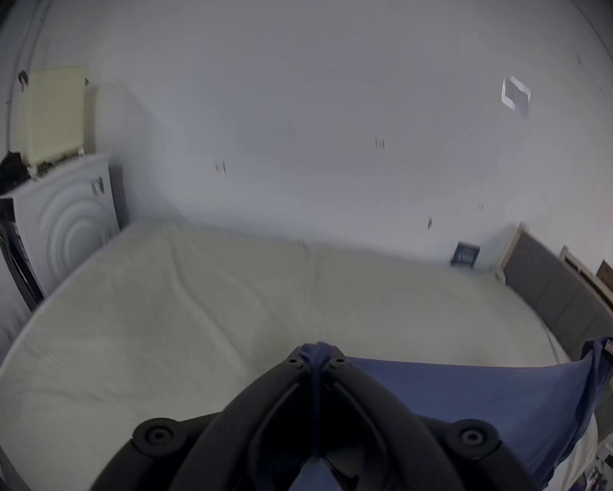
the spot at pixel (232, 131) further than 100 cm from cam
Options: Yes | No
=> No
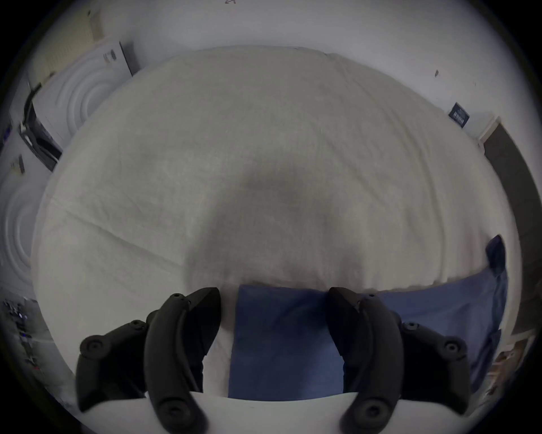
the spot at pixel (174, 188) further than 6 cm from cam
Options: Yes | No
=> Yes
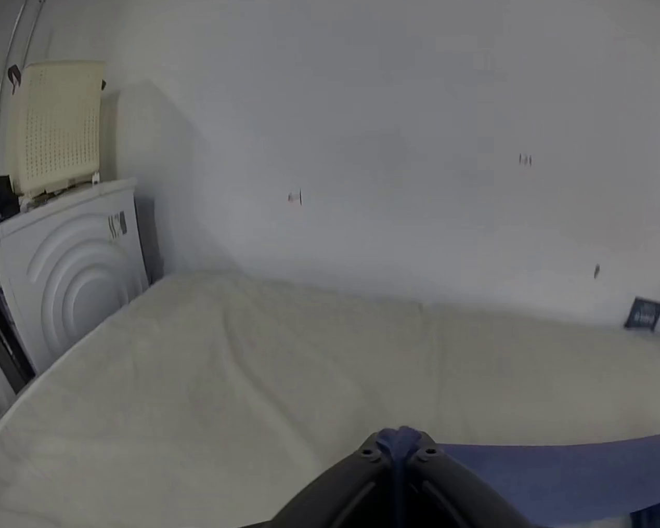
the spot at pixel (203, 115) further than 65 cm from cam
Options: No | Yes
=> Yes
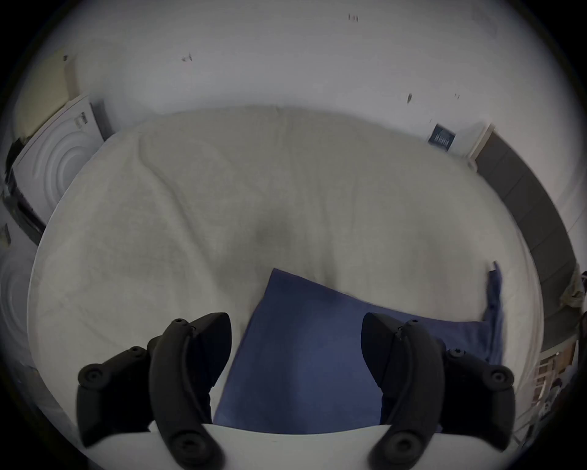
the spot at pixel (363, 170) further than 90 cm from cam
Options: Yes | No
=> No
